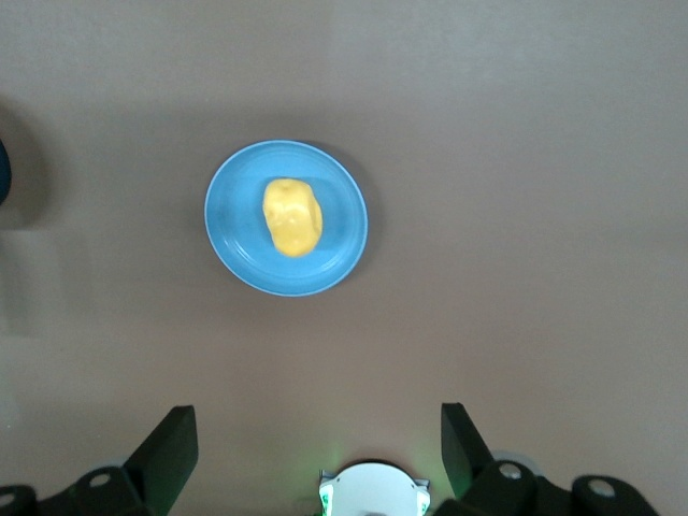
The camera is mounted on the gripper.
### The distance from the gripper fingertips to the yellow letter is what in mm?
No yellow letter in view, so I can't say.

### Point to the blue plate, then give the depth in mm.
(339, 252), 525 millimetres

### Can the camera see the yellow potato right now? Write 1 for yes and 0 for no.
1

